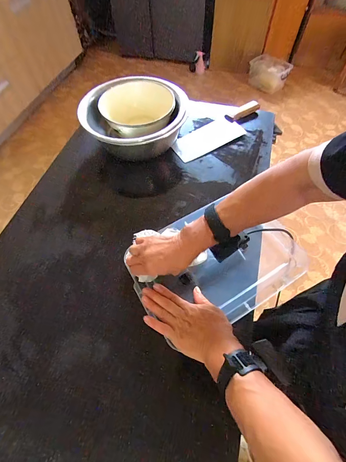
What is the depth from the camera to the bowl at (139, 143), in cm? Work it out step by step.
Edges: (77, 116), (187, 116)
Physical size across the line of sight ≈ 30.7 cm
Size in pixels = 187 - 77 = 110 px
Focal length ≈ 240 px
Distance = focal length * physical size / size in pixels = 240 * 30.7 / 110 = 67.0 cm
